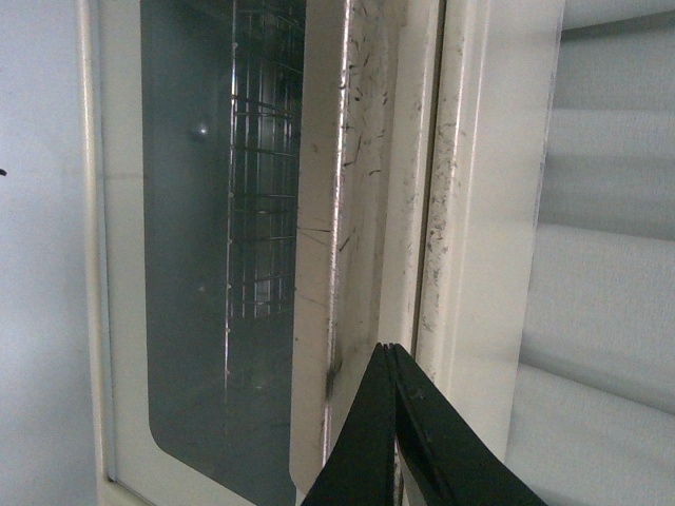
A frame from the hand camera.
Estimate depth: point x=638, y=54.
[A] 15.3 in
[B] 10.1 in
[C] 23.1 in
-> [B]
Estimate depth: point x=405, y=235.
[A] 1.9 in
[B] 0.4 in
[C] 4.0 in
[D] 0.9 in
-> [C]
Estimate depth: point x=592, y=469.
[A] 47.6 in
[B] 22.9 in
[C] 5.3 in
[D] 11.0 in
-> [D]
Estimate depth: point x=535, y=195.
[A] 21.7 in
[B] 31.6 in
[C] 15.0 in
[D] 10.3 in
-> [D]
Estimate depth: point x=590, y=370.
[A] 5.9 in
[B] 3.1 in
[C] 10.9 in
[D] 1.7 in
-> [C]
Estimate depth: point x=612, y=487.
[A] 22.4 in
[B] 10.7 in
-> [B]
